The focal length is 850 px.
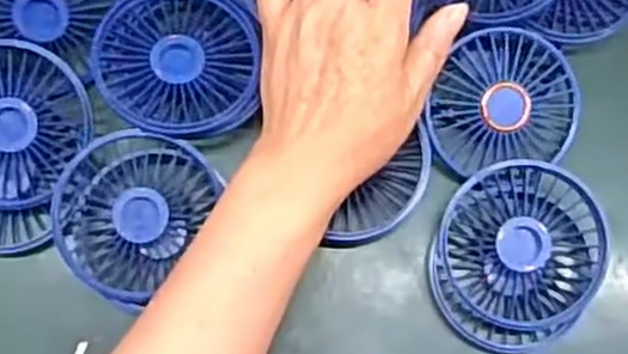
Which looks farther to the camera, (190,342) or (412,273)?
(412,273)

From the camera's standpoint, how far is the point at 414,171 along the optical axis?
462mm

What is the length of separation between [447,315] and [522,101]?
124 mm

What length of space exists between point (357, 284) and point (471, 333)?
68 mm

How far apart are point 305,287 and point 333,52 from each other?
13.6 centimetres

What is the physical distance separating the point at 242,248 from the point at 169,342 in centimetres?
5.6

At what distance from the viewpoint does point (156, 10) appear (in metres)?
0.47

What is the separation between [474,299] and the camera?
18.26 inches

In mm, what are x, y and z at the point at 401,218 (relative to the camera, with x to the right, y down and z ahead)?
(47, 22, 462)

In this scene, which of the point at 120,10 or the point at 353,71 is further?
the point at 120,10

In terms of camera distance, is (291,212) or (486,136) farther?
(486,136)

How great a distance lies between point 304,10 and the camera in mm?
438

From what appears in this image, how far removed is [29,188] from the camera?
470 millimetres

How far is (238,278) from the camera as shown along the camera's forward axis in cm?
41.1

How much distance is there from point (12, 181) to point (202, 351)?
0.15 m

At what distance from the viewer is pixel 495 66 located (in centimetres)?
47.2

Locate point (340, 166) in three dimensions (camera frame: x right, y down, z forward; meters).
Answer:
(0.013, -0.005, 0.424)

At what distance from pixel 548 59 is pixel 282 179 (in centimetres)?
16.8

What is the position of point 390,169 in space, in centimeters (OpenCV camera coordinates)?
(4.2, -0.4, 46.4)

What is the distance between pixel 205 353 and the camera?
1.330 ft

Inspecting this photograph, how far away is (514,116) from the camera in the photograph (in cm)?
46.4
